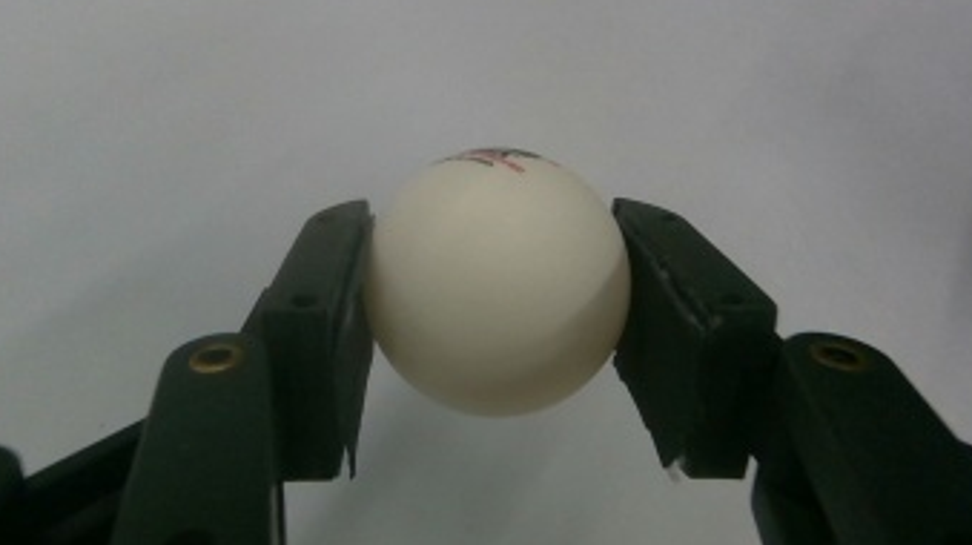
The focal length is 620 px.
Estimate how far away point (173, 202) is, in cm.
16.3
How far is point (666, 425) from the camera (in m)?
0.071
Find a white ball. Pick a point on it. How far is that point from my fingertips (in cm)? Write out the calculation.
Where the fingertips would meet: at (483, 253), depth ~ 11.4 cm
White ball: at (494, 291), depth ~ 7.0 cm
Ahead = object depth - fingertip depth = 7.0 - 11.4 = -4.4 cm
Right of the fingertips ~ -0.2 cm
Down from the fingertips ~ 0.1 cm
Total distance = sqrt(ahead**2 + right**2 + down**2) = sqrt((-4.4)**2 + (-0.2)**2 + 0.1**2) = 4.4 cm
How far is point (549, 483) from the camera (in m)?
0.148
